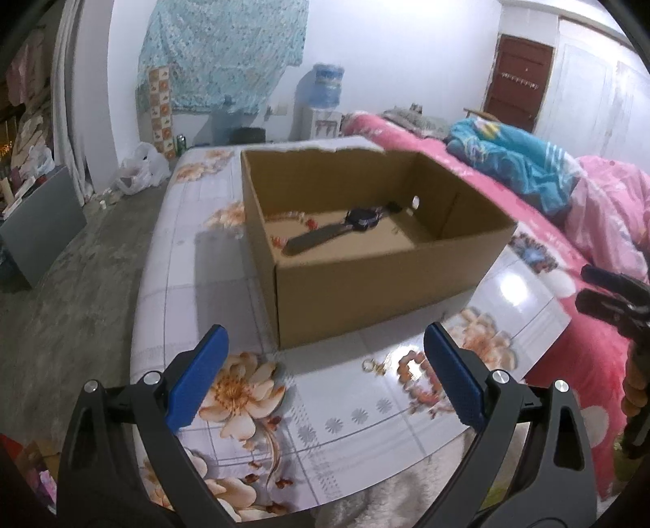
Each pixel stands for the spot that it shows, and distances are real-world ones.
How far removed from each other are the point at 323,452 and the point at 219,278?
0.710 ft

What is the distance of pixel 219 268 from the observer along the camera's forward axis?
28.6cm

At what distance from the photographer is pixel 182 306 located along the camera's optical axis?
0.772ft

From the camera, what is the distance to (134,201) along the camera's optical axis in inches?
45.13

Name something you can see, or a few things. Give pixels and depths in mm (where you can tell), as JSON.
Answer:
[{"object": "small gold ring", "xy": [369, 365]}, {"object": "water dispenser", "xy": [325, 97]}, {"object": "black watch", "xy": [336, 231], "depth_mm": 351}, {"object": "blue blanket", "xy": [512, 162], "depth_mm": 578}, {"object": "open cardboard box", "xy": [365, 276], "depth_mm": 182}, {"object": "floral tabletop", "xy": [195, 284], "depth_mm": 261}]

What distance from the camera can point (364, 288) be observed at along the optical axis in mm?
193

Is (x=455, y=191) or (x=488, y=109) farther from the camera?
(x=488, y=109)

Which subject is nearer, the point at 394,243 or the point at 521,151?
the point at 394,243

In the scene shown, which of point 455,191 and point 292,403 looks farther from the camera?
point 455,191

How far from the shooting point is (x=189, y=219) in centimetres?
34.6

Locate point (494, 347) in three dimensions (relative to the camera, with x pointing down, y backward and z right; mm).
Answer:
(110, -245, 208)

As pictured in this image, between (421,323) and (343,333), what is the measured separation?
9.4cm

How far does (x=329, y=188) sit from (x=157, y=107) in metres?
1.826

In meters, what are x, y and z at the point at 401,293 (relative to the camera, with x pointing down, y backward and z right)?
(0.033, -0.226, 0.070)

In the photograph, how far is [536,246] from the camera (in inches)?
14.60

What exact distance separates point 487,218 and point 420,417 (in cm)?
26.6

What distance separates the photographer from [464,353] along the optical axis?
8.2 cm

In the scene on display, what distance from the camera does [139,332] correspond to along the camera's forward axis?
0.204 metres
